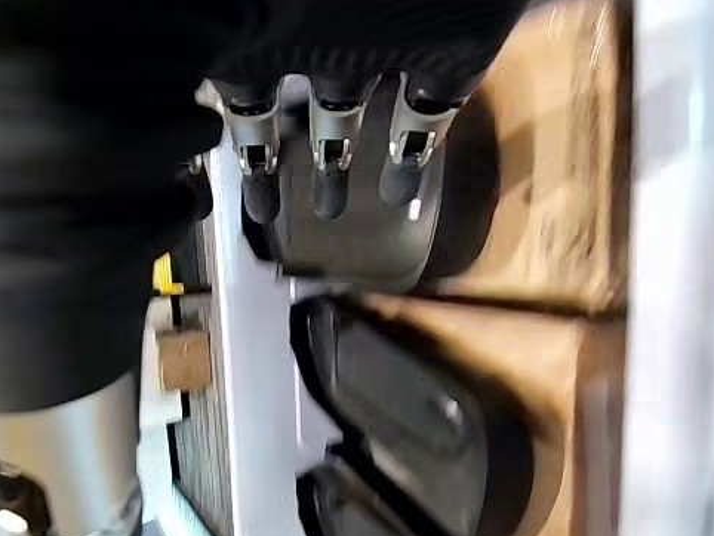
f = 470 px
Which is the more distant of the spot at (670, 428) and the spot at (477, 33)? spot at (670, 428)
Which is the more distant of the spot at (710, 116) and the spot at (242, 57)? spot at (710, 116)
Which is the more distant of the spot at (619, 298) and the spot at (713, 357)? spot at (619, 298)
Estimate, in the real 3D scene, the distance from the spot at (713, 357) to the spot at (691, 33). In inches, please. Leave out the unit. 4.6
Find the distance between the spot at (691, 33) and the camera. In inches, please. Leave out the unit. 7.0
